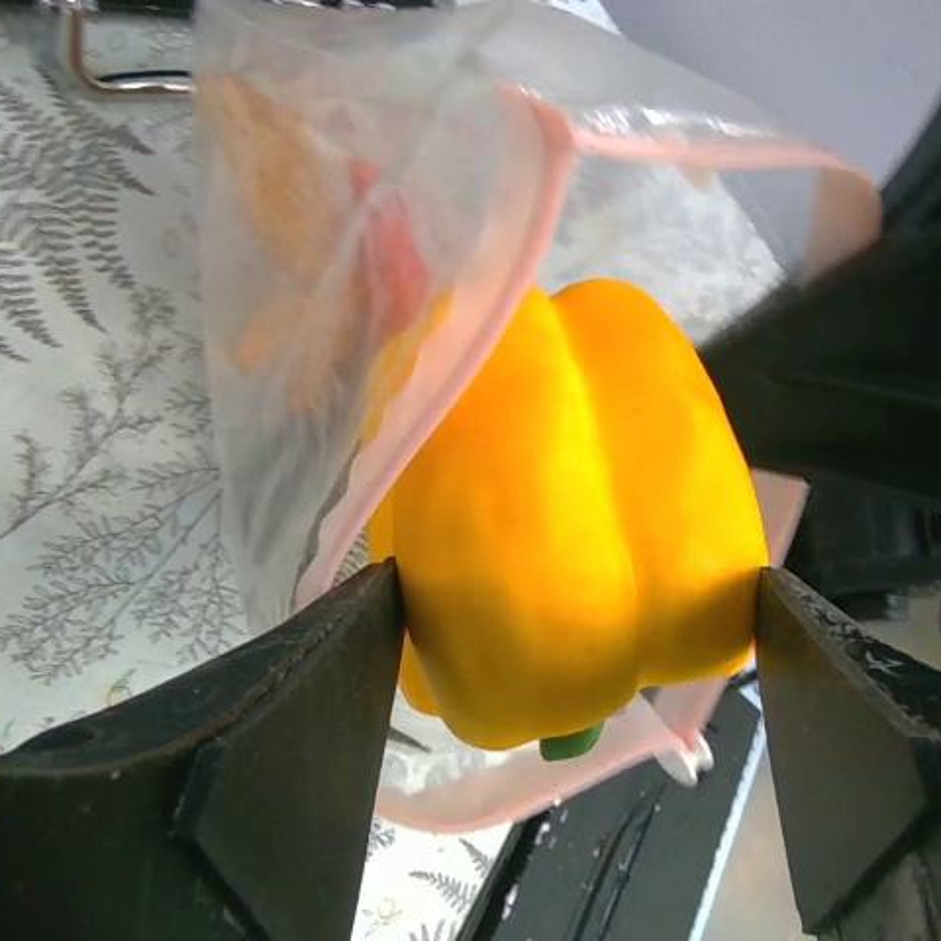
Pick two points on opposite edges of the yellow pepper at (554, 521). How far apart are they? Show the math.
Real size ≈ 6.1 cm
Endpoints: (404, 594), (732, 436)
Size in the image = √((732 − 404)² + (594 − 436)²) = 364 px
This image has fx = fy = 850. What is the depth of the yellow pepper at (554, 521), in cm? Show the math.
Depth = focal length × real size ÷ size in the image = 850 × 6.1 ÷ 364 = 14.2 cm
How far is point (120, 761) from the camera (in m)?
0.06
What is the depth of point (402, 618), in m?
0.14
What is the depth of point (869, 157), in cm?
64.7
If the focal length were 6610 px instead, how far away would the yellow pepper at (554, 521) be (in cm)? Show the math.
Depth = focal length × real size ÷ size in the image = 6610 × 6.1 ÷ 364 = 110.8 cm
